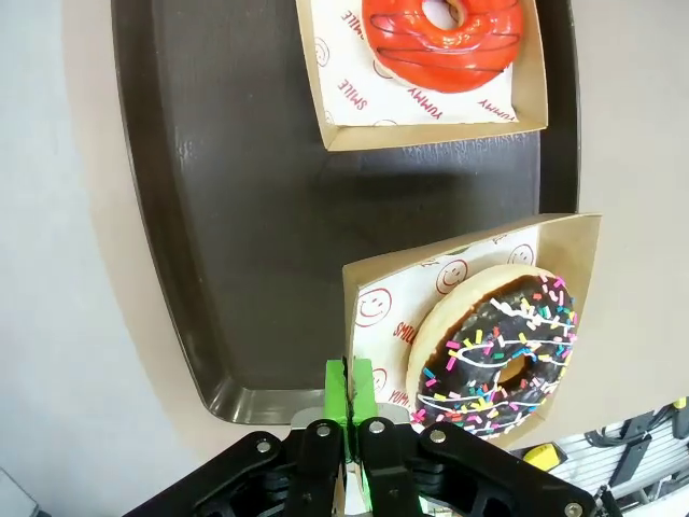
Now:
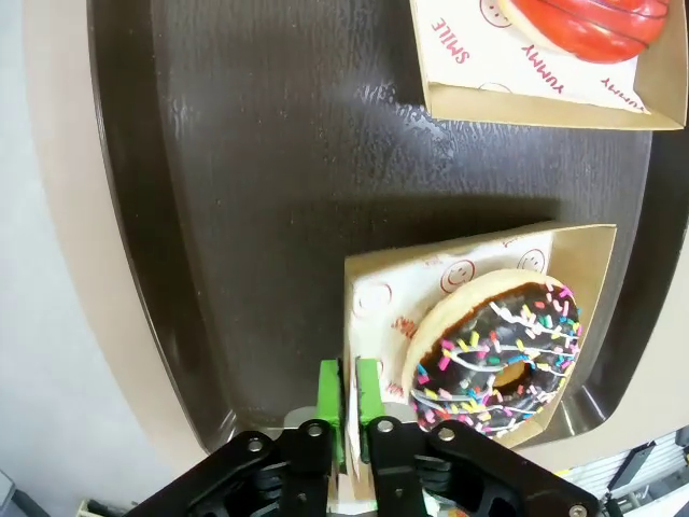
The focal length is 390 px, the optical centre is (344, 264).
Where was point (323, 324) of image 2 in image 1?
[289, 301]
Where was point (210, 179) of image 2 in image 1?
[206, 199]
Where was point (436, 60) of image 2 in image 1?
[343, 109]
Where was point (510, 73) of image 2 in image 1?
[398, 110]
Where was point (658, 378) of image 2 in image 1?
[605, 355]
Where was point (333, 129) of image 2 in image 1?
[283, 162]
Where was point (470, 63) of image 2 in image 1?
[367, 108]
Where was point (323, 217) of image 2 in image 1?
[282, 221]
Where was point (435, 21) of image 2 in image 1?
[340, 82]
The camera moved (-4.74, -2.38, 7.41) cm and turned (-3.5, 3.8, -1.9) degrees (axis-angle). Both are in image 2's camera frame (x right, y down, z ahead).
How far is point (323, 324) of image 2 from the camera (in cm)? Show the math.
In image 1: (289, 301)
Lens distortion: small
Without the rotation = (289, 301) rotated by (3.5, -3.8, 1.9) degrees = (262, 275)
Disparity in x = 262 − 323 = -61 px
Pixels from centre = 262 − 344 = -82 px
Depth = (focal length × move right − pixels from centre × move ahead) / disparity = (390 × (-4.74) − (-82) × 7.41) / (-61) = (-1848.6 − (-607.62)) / (-61) = -1240.98 / (-61) = 20.3 cm
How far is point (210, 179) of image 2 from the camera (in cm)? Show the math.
In image 1: (206, 199)
Lens distortion: too large to triangulate
Depth by eye ≈ 16.9 cm
